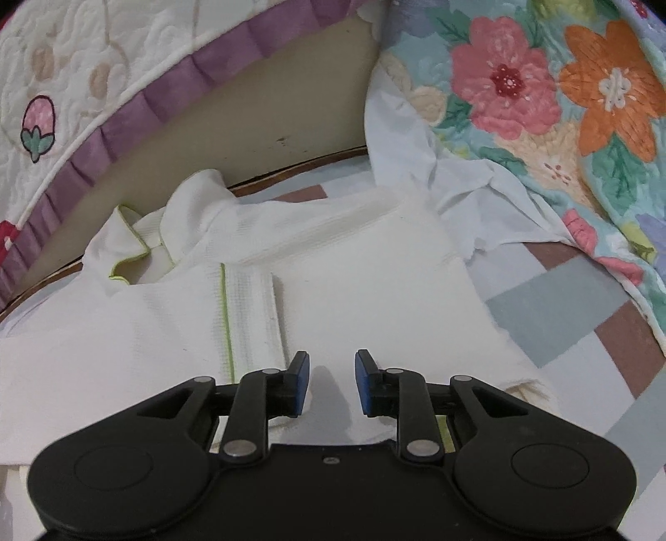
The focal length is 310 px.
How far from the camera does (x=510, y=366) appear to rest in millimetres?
154

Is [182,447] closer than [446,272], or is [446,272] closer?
[182,447]

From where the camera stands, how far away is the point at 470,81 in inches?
10.70

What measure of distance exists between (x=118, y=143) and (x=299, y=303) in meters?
0.26

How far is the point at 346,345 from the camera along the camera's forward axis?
7.72 inches

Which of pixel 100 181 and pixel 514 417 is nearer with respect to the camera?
pixel 514 417

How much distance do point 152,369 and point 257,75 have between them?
27.9 centimetres

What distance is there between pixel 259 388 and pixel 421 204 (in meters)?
0.23

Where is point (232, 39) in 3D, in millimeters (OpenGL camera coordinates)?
(-89, 225, -199)

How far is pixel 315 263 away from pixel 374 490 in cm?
20.8

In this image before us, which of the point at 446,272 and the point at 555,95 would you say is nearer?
the point at 446,272

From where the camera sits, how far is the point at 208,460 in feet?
0.17

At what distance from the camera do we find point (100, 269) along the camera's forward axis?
25.9cm

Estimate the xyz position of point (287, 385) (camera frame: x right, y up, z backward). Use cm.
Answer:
(-1.5, -3.2, -10.1)

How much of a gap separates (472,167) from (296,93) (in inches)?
7.95

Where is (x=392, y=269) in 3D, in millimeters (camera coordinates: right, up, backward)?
(45, 15, -227)

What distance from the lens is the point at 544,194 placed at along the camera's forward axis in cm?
24.4

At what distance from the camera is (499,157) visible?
281mm

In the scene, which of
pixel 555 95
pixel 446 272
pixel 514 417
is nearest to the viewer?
pixel 514 417

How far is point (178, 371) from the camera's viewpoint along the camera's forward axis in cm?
18.7

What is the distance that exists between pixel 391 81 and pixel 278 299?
261mm

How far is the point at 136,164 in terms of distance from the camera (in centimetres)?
27.1

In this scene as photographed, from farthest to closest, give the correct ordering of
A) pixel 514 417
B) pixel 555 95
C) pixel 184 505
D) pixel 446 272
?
pixel 555 95, pixel 446 272, pixel 514 417, pixel 184 505
